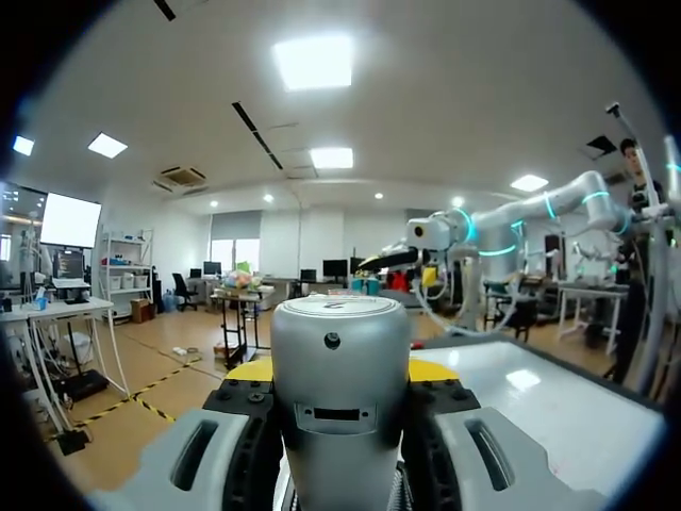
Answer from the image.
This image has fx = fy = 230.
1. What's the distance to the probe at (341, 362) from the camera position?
0.06 meters
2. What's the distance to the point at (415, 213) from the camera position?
4.84 meters
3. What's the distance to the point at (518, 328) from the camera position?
1.80 meters
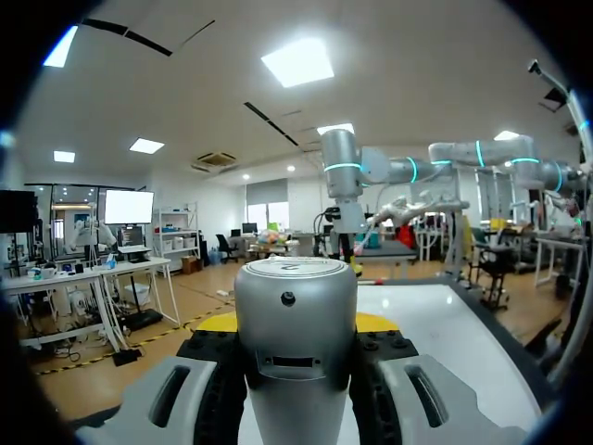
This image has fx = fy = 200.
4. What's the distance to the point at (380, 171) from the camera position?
0.52 meters
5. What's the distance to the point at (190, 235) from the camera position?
4.49 meters
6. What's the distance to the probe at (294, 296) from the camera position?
0.07 meters
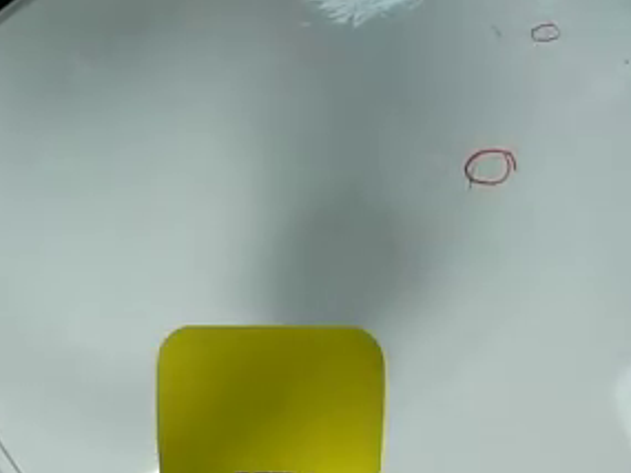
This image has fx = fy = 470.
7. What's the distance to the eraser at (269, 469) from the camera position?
0.08 meters
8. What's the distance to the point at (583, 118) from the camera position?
0.30 meters
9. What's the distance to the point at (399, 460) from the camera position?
0.24 meters
